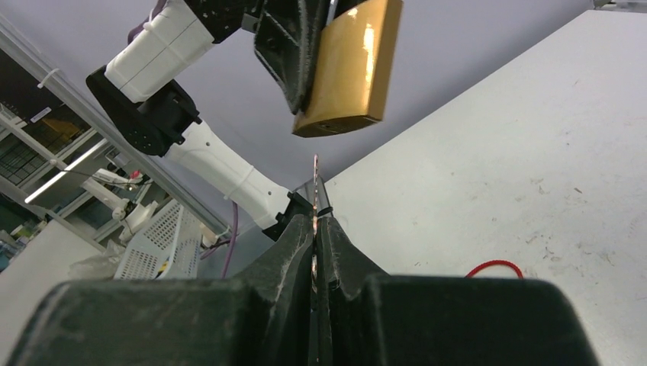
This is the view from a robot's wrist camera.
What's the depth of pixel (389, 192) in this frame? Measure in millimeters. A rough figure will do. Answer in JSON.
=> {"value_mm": 670}
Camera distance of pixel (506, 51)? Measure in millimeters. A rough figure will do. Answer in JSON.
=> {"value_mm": 775}
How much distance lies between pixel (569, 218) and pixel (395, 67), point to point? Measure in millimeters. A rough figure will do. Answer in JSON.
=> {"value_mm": 484}
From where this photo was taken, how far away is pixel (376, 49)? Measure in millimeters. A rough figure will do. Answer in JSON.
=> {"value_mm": 128}
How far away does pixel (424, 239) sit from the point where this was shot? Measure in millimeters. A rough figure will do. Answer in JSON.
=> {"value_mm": 535}
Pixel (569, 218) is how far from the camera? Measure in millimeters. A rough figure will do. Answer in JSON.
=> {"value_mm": 423}
